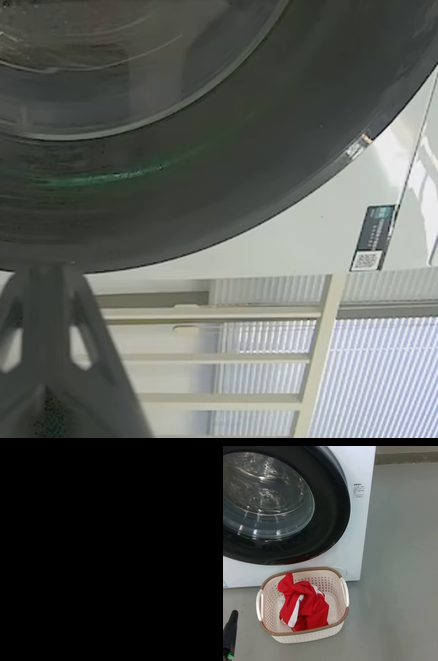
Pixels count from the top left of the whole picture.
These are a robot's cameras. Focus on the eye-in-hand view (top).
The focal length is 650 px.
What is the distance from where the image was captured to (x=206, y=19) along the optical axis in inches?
15.74

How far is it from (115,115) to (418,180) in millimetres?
232

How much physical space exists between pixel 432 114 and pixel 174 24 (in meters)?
0.192

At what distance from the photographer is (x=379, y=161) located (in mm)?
495

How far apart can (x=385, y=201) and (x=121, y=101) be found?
21.8 cm

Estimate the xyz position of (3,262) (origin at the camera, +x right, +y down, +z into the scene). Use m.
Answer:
(-0.146, 0.032, 0.424)

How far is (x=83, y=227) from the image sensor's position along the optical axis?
1.395 ft

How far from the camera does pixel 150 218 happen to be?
0.427 metres

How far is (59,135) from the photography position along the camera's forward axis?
0.410 m

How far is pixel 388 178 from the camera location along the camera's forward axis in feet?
1.664

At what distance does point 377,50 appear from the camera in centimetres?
38.2

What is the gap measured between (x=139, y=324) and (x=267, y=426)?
47.0cm

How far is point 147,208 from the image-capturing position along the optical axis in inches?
16.74

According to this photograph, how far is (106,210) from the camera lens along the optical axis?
42.3 centimetres

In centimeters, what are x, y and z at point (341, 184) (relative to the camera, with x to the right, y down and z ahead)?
(8.5, -2.5, 50.0)

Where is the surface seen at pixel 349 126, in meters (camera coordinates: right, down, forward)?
(0.074, -0.055, 0.406)
